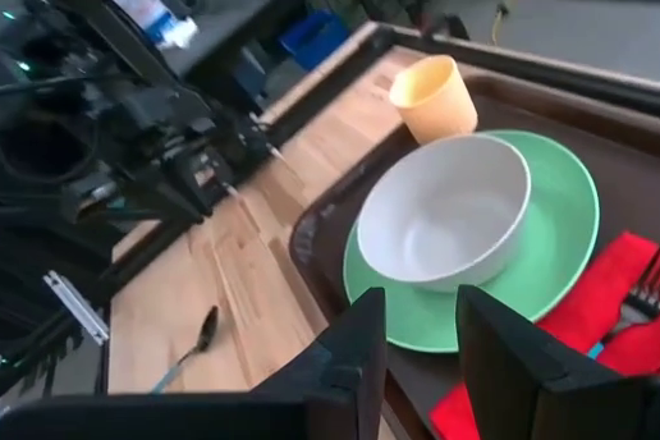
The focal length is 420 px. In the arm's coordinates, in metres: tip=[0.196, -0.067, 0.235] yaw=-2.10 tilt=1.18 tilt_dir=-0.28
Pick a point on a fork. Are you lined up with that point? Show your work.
Fork: pixel (649, 293)
Spot straight below the gripper: below the picture
Gap right in the picture ≈ 0.079 m
Gap up in the picture ≈ 0.111 m
Picture right, in the arm's axes = (cos(yaw), sin(yaw)) = (cos(-2.10), sin(-2.10)) = (-0.505, -0.863)
Picture up, in the arm's axes = (-sin(yaw), cos(yaw)) = (0.863, -0.505)
Move = gap right · picture right + gap up · picture up = 0.079 · (-0.505, -0.863) + 0.111 · (0.863, -0.505) = (0.056, -0.124) m
New position = tip + move = (0.196, -0.067) + (0.056, -0.124) = (0.252, -0.191) m
Distance to move = √(0.056² + (-0.124)²) = 0.136 m
Lined up (within 0.02 m)? 0.136 ≥ 0.02, so no
